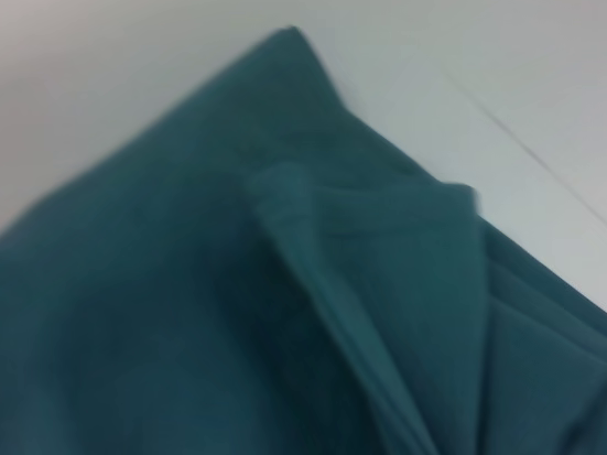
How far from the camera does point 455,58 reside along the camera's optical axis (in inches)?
14.84

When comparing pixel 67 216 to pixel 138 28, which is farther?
pixel 138 28

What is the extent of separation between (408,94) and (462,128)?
3.4 cm

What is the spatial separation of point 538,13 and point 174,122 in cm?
24.1

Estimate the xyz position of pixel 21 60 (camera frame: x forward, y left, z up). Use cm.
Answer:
(31.2, 12.9, 7.7)

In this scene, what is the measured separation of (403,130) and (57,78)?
168mm

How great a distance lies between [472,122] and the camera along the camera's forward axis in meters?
0.355

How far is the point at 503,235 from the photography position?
1.050ft

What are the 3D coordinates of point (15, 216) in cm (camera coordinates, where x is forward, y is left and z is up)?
(27.1, 11.6, 0.4)

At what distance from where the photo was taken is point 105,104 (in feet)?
1.014

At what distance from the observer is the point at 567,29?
1.351 ft

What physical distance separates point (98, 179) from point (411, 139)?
0.503 ft

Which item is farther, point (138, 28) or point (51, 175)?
point (138, 28)

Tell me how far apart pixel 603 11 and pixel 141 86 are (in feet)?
0.972

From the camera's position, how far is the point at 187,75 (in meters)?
0.328

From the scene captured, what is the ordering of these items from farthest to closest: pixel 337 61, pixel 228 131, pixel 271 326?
pixel 337 61 → pixel 228 131 → pixel 271 326

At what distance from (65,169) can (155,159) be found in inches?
1.49

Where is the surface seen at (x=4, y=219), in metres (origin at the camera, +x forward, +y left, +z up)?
(0.270, 0.119, 0.003)

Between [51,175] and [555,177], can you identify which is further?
[555,177]

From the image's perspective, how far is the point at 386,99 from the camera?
34.9 cm

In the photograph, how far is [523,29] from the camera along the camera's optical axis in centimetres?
40.2

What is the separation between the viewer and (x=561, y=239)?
0.328 metres

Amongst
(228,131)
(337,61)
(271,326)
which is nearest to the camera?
(271,326)
